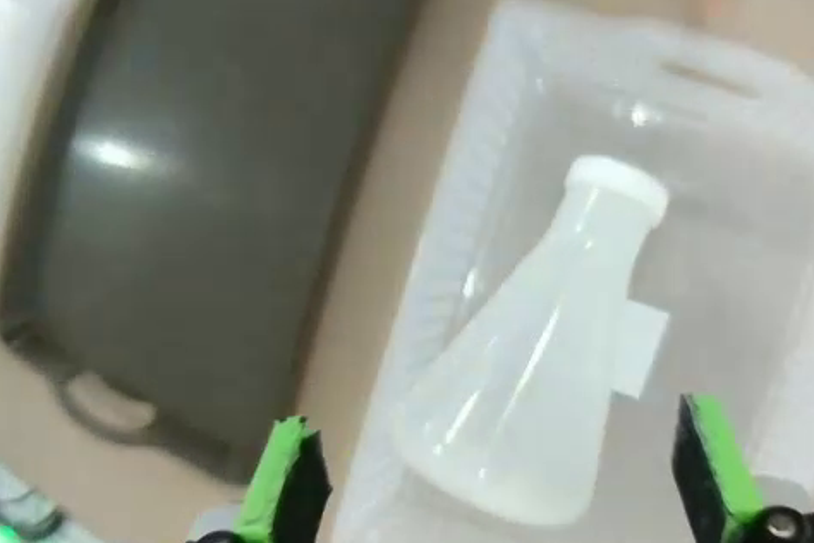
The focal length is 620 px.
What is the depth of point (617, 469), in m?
0.34
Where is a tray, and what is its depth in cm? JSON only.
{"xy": [203, 134], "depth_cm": 38.8}
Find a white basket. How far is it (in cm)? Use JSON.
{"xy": [768, 260], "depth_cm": 32.9}
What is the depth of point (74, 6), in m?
0.42
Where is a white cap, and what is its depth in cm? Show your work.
Position in the image: (593, 170)
Edge pixels: (574, 164), (667, 206)
Size in pixels = √((667 - 574)² + (206 - 164)²) = 102 px
Physical size ≈ 5.1 cm
Depth = focal length × physical size / size in pixels = 620 × 5.1 / 102 = 31.0 cm
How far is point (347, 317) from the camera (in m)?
0.37
